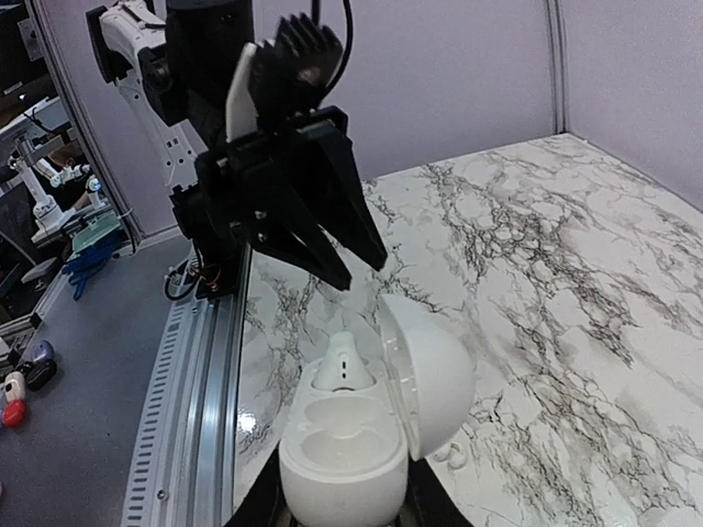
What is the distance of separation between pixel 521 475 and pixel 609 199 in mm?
459

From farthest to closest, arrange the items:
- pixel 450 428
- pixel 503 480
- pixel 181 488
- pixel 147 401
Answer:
1. pixel 147 401
2. pixel 181 488
3. pixel 503 480
4. pixel 450 428

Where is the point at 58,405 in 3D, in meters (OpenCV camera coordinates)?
(-0.408, 0.208, 0.412)

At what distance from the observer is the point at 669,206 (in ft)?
1.424

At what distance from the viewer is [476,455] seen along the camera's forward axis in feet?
0.870

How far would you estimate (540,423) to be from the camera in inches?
10.60

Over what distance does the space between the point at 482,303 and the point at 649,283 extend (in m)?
0.213

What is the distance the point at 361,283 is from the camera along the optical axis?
478 millimetres

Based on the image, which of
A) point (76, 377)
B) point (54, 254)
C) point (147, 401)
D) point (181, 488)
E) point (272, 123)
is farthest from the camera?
point (54, 254)

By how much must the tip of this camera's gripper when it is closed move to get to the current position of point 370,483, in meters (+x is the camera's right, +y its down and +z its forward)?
(0.003, -0.016, -0.040)

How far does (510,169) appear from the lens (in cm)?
63.5

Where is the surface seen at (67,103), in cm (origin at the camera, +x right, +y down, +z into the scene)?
(-56.0, -32.1, 58.5)

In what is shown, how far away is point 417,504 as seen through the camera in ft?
0.202

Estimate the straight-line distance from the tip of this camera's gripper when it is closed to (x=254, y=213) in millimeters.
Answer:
158

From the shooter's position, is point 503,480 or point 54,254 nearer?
point 503,480

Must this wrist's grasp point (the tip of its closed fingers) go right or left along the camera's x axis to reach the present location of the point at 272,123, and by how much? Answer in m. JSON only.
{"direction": "left", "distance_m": 0.039}

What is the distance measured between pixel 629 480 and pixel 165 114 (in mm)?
475

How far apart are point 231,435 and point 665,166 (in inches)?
30.51

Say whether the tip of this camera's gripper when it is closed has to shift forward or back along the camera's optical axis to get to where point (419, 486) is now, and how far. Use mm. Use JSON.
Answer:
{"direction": "back", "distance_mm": 27}

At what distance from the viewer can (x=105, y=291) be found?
641 millimetres

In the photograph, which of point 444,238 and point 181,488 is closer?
point 181,488

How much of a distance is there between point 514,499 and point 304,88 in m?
0.302

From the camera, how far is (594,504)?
0.198 m

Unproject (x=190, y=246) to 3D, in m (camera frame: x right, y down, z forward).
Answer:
(-0.291, -0.029, 0.690)

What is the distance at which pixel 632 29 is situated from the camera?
0.441 meters

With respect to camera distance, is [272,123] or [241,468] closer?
[272,123]

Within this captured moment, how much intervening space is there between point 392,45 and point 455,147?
263 millimetres
